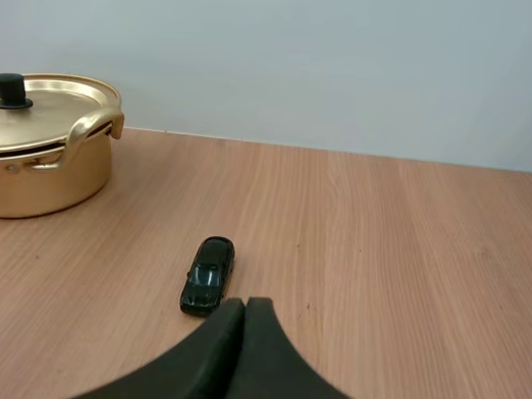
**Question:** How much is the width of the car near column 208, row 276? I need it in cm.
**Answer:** About 2.8cm, judging by the image.

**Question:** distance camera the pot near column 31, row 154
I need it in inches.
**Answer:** I'd estimate 11.5in.

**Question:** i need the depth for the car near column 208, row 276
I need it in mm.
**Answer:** About 276mm from the camera.

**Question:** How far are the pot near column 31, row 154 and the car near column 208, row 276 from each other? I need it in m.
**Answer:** About 0.163m, straight-line.

